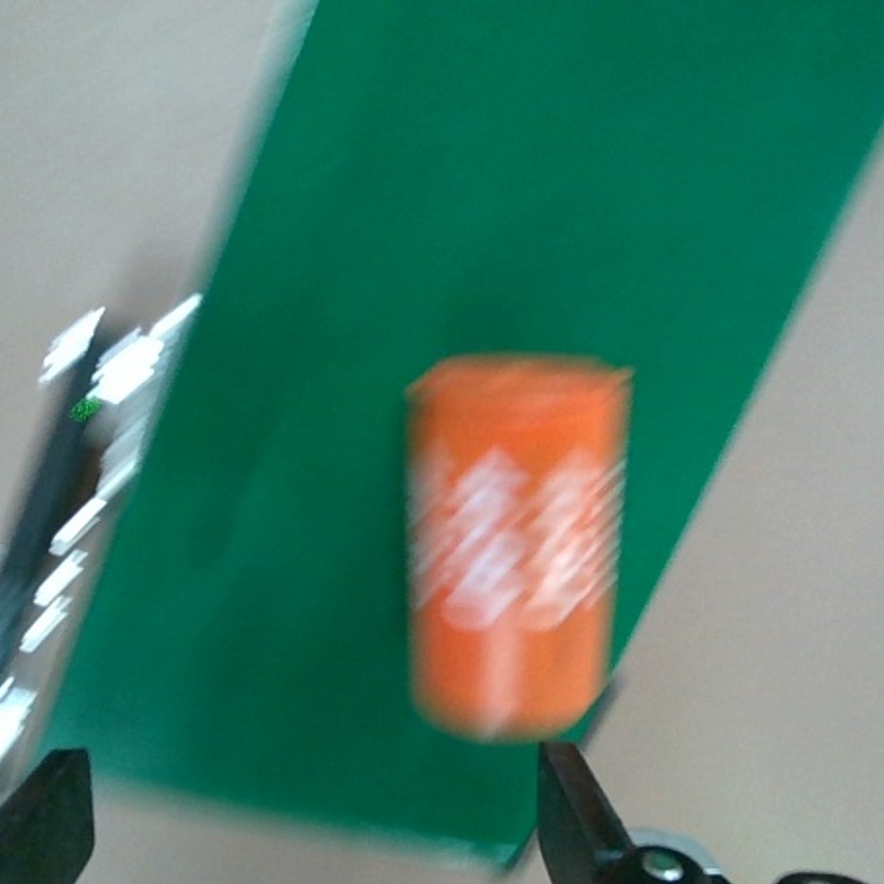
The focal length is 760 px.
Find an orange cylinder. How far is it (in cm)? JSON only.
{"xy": [514, 438], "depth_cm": 15.9}
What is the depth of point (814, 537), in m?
0.310
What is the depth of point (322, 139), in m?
0.168
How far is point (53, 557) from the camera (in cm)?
19.7
